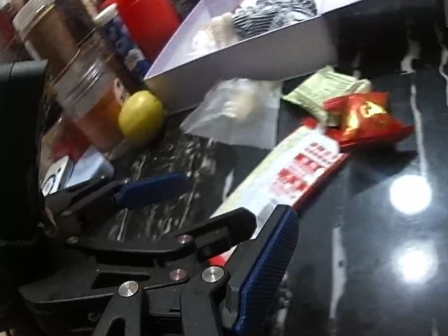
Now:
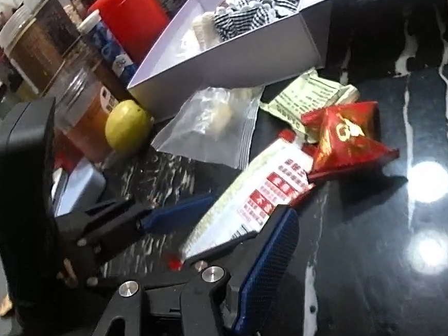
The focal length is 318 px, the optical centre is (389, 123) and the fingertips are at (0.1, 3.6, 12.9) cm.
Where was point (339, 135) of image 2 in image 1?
[364, 114]
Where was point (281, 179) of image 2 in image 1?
[308, 158]
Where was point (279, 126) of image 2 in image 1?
[299, 115]
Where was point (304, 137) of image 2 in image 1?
[326, 121]
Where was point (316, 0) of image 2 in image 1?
[329, 8]
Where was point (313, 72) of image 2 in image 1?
[329, 69]
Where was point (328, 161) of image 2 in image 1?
[355, 134]
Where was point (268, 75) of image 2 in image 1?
[284, 72]
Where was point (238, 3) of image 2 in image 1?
[256, 7]
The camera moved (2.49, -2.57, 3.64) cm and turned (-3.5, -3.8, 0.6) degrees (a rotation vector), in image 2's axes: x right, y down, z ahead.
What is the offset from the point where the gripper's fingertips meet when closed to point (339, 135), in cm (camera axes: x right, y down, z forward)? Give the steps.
Match in image 1: (364, 114)
Lens distortion: small
Corrected for the turn = (364, 114) rotated by (3.5, 3.8, -0.6) degrees = (385, 95)
Disparity in x = 385 - 339 = 46 px
Pixels from centre = 385 - 389 = -4 px
Depth = (focal length × move right - pixels from centre × move ahead) / disparity = (318 × 2.49 - (-4) × 3.64) / 46 = (791.82 - (-14.56)) / 46 = 806.38 / 46 = 17.5 cm
Right of the camera = (x - centre x) × depth / focal length = (339 - 389) × 17.5 / 318 = -2.8 cm
Down from the camera = (y - centre y) × depth / focal length = (135 - 123) × 17.5 / 318 = 0.7 cm
From the fingertips = (right, down, depth) - fingertips = (-2.8, 0.7, 17.5) - (0.1, 3.6, 12.9) = (-2.9, -2.9, 4.6) cm
Would closing now pinch that exact spot? no
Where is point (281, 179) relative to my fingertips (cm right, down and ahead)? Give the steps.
Match in image 1: (308, 158)
Lens distortion: small
Corrected for the turn = (308, 158) rotated by (3.5, 3.8, -0.6) degrees = (331, 139)
Disparity in x = 331 - 281 = 50 px
Pixels from centre = 331 - 389 = -58 px
Depth = (focal length × move right - pixels from centre × move ahead) / disparity = (318 × 2.49 - (-58) × 3.64) / 50 = (791.82 - (-211.12)) / 50 = 1002.94 / 50 = 20.1 cm
Right of the camera ≈ -7.2 cm
Down from the camera ≈ 3.7 cm
From the fingertips = (right, down, depth) - fingertips = (-7.2, 3.7, 20.1) - (0.1, 3.6, 12.9) = (-7.3, 0.1, 7.2) cm
Would closing now pinch that exact spot? no
